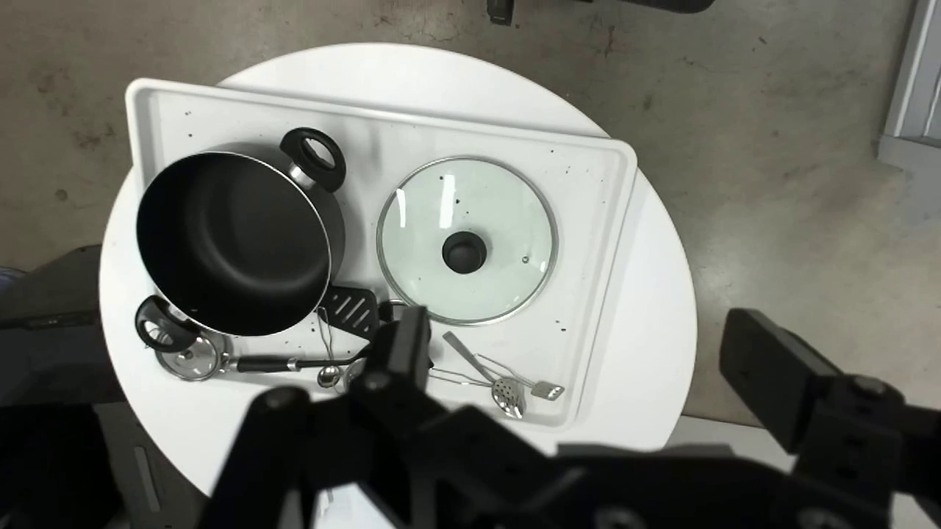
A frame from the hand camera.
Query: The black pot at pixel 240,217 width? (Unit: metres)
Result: ~0.261 metres
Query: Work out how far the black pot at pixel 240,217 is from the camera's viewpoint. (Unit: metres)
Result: ~0.769 metres
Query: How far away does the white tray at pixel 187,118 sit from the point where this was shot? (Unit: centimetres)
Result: ~70.6 centimetres
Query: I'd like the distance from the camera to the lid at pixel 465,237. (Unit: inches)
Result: ~27.8 inches
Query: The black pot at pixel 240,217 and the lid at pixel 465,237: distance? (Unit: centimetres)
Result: ~33.0 centimetres
